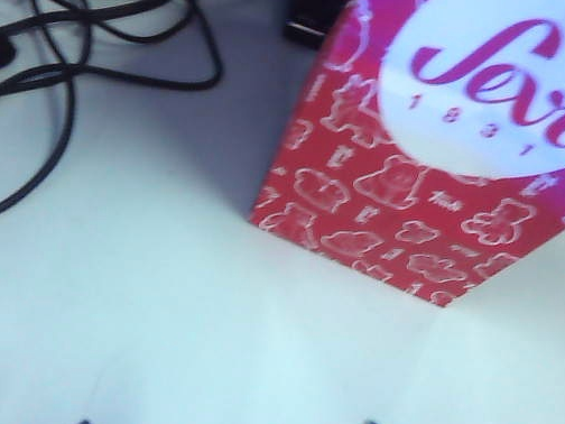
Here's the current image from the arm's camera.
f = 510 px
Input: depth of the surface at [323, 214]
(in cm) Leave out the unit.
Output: 24.6
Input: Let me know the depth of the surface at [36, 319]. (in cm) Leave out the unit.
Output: 19.8
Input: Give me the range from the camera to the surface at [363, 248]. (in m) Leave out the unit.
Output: 0.257
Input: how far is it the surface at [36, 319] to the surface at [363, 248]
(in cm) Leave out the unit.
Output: 15.1
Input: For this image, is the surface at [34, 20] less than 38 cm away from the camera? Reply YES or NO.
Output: YES
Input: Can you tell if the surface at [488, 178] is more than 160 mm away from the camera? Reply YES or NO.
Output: YES
